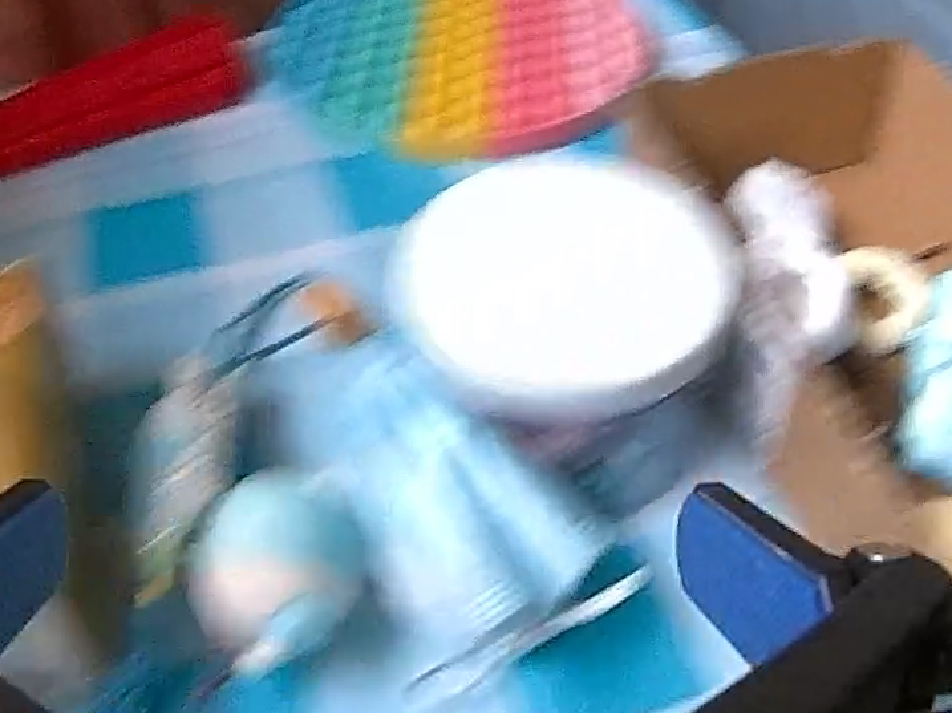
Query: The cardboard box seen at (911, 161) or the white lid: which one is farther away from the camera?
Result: cardboard box
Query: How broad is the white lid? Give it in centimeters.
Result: 10.1
